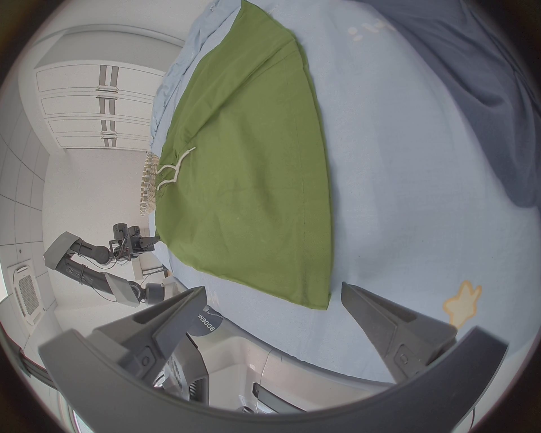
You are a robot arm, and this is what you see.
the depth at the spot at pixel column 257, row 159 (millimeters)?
144 millimeters

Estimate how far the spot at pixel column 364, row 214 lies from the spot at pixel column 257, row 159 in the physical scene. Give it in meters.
0.111 meters

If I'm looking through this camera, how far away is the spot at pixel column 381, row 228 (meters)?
0.083 meters

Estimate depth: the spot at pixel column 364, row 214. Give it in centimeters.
9.0 centimeters

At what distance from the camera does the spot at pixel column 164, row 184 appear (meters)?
0.351 meters

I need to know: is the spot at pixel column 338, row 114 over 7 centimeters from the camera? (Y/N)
Y

